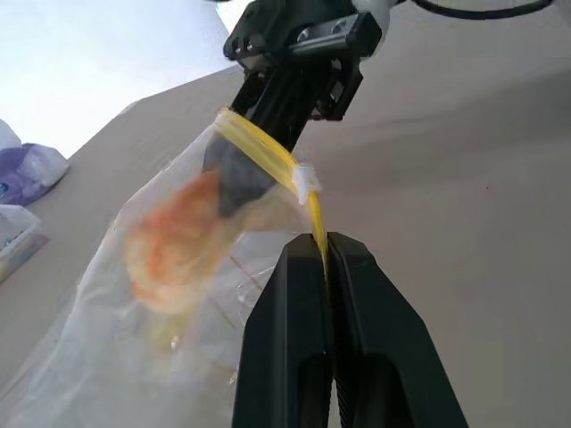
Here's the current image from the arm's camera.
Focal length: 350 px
range to the spot at (307, 97) (inches) ... 8
the spot at (343, 308) depth value (inches) ... 3
range to the spot at (313, 201) (inches) ... 4
true distance the spot at (313, 201) to the spot at (407, 119) (inches) ... 10
the spot at (294, 90) camera range (inches) ... 8
more distant of the spot at (407, 119) / the spot at (250, 143) ... spot at (407, 119)
